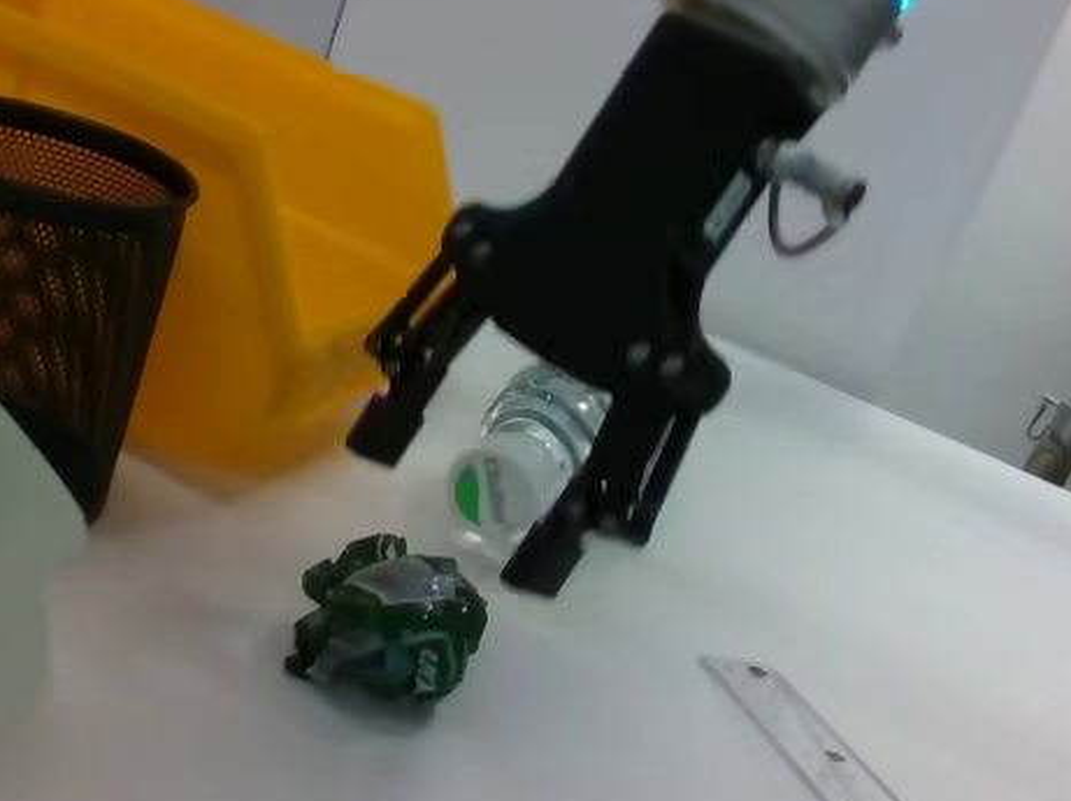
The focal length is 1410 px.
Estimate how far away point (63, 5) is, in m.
0.58
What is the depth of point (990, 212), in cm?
236.6
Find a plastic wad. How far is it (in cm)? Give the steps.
Position in the image: (389, 623)
Edge pixels: (307, 596), (480, 642)
Apparent span = √((480 − 307)² + (642 − 596)²) = 179 px
Physical span ≈ 5.1 cm
Distance = focal length × physical span ÷ apparent span = 1410 × 5.1 ÷ 179 = 40.2 cm
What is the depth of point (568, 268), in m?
0.34
